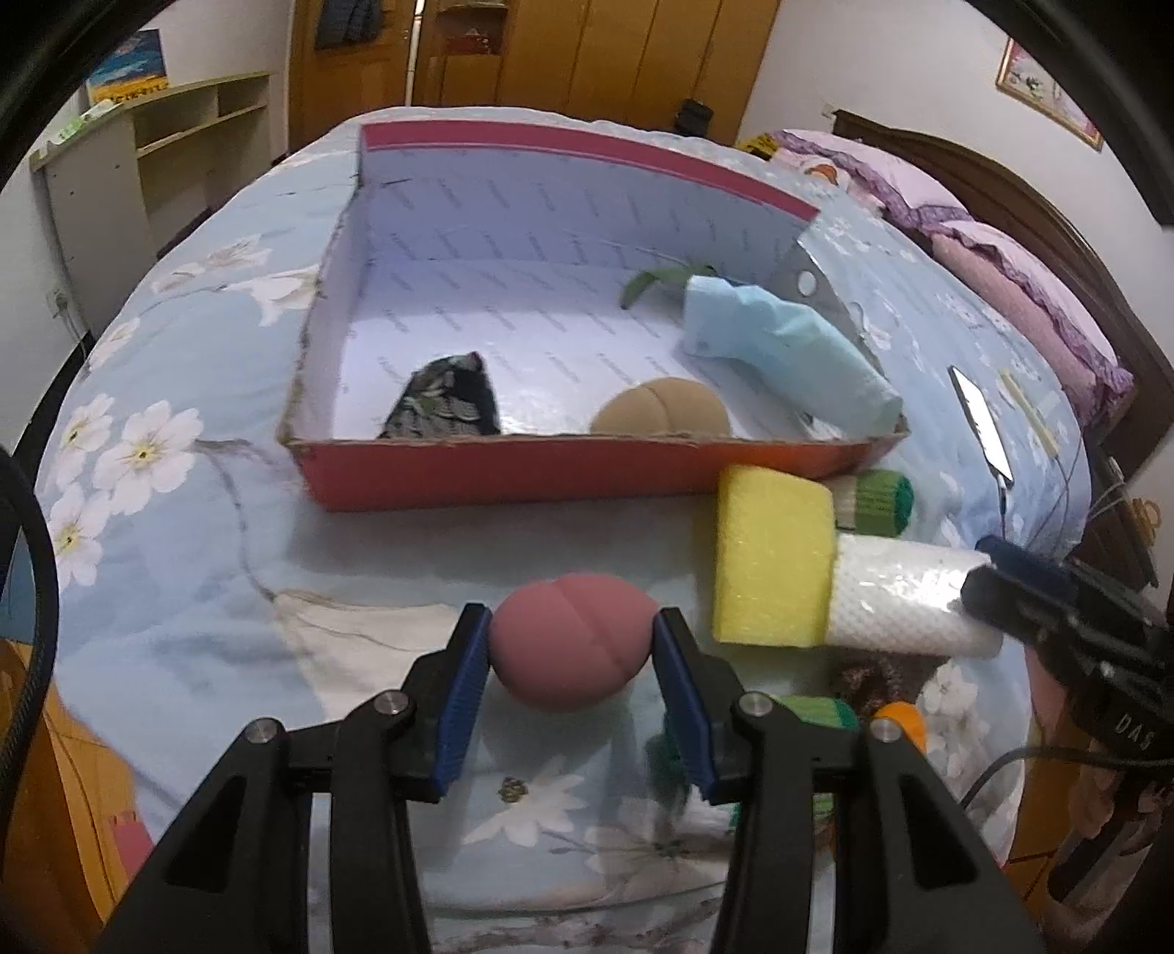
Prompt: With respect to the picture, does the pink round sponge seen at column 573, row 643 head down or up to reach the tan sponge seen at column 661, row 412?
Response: Up

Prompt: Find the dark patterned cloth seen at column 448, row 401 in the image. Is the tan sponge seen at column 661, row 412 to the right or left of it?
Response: Right

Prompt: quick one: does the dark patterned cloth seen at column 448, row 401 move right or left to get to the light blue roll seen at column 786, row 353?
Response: Right

